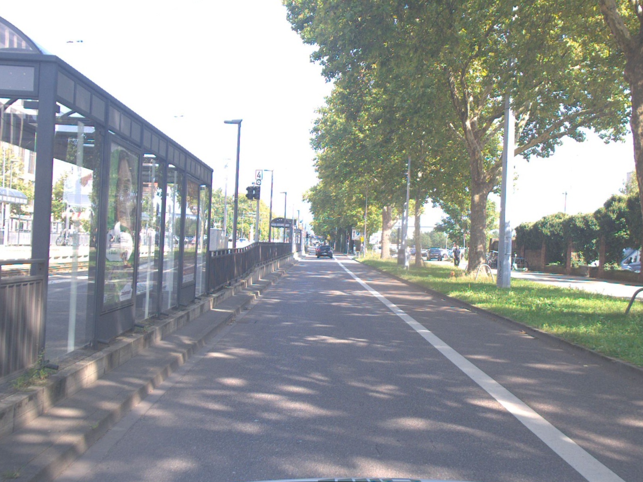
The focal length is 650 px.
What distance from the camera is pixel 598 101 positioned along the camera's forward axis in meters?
25.7

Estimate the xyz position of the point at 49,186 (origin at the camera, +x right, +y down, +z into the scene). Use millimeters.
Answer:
(-2280, -434, 5481)

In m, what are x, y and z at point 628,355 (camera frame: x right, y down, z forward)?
(3.93, 1.40, 8.23)

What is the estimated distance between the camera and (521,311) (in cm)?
1302

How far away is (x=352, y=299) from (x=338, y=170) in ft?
89.2

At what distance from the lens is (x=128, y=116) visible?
7533mm

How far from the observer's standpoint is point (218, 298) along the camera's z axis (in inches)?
560

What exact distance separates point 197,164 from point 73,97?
6.16 m

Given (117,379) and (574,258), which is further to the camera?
(574,258)

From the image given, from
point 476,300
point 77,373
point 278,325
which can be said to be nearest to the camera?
point 77,373

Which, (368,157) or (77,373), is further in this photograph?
(368,157)

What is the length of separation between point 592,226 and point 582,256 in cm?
193

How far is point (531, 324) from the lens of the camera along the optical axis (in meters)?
11.7

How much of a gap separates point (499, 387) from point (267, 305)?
29.7 feet

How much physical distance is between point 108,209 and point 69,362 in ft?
5.59

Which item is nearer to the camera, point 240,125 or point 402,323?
point 402,323

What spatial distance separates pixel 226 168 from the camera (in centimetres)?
1632

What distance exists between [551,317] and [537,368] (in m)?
4.91

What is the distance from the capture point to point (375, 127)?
107 ft

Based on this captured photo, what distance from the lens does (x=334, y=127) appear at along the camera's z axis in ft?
139

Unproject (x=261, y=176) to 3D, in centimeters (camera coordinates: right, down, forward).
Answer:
(-253, -264, 2764)

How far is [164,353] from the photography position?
7.79m

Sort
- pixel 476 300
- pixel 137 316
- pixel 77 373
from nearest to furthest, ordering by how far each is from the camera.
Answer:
pixel 77 373 → pixel 137 316 → pixel 476 300
